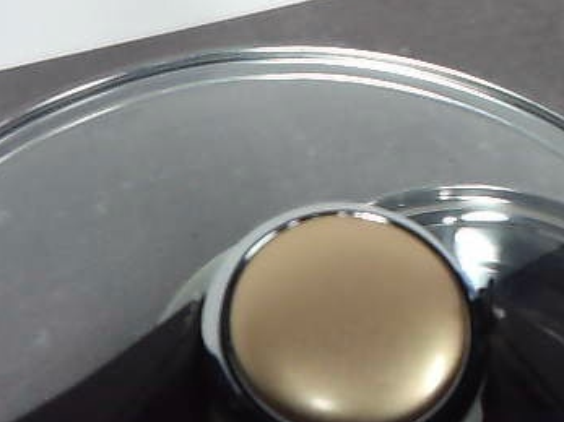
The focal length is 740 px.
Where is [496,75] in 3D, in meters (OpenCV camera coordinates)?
(0.211, -0.134, 0.707)

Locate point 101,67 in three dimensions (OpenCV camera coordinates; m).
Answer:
(-0.182, -0.146, 0.758)

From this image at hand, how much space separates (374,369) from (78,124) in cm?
13.0

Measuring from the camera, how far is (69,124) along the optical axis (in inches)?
7.89

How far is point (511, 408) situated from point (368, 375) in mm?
21

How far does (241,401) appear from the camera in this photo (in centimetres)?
10.1

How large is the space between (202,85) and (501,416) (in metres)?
0.138

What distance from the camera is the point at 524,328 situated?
0.111 meters

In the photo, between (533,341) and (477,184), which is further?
(477,184)

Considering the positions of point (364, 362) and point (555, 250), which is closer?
point (364, 362)

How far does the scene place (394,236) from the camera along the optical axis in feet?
0.368

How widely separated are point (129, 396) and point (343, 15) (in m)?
0.752

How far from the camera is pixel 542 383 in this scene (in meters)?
0.094

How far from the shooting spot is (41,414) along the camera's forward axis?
93 millimetres

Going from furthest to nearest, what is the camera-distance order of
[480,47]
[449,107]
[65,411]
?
[480,47], [449,107], [65,411]

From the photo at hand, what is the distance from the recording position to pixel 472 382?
0.103 meters

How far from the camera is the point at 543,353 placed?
10.2 centimetres

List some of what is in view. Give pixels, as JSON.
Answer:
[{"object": "glass lid", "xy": [57, 216]}]
